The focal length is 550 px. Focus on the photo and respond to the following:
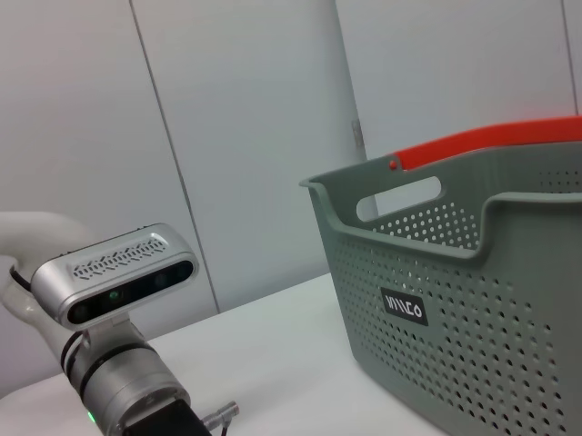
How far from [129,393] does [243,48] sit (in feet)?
1.958

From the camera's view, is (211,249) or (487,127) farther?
(211,249)

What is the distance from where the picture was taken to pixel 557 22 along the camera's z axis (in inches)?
21.36

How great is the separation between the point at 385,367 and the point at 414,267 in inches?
5.54

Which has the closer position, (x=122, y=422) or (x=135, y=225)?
(x=122, y=422)

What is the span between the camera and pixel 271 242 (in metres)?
0.912

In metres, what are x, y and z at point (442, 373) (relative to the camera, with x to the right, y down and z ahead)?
(0.104, 0.110, 0.394)

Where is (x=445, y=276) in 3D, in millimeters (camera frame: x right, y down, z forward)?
(95, 36, 353)

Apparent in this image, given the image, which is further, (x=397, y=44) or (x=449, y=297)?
(x=397, y=44)

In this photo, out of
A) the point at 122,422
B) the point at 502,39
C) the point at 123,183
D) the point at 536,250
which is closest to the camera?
the point at 536,250

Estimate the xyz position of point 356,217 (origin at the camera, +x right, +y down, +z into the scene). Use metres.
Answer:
(0.064, -0.003, 0.592)

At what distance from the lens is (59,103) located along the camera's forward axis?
0.762m

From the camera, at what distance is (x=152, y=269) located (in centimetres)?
38.8

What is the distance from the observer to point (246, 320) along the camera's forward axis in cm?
77.1

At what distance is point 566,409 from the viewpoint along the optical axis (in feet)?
0.972

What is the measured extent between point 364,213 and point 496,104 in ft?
1.177

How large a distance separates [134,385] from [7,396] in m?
0.436

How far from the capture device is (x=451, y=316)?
1.193 feet

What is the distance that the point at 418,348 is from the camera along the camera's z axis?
41.6 cm

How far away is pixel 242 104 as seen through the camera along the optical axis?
0.859 metres

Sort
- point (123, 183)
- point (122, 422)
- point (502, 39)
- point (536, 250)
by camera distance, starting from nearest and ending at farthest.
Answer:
point (536, 250)
point (122, 422)
point (502, 39)
point (123, 183)

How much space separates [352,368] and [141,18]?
22.13 inches

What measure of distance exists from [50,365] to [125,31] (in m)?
0.487
